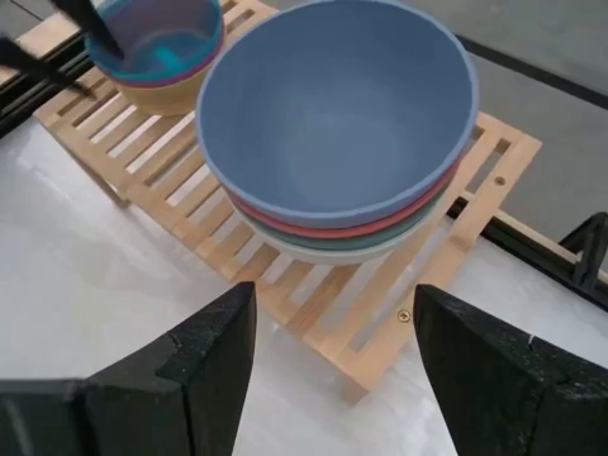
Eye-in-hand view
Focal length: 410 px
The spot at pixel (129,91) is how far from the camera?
353 mm, roughly.
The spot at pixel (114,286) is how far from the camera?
502 mm, roughly.
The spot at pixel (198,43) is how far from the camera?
367 mm, roughly.
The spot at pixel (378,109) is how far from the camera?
274 mm, roughly.
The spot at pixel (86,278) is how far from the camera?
510 mm, roughly.
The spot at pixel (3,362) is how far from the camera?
464 mm, roughly.
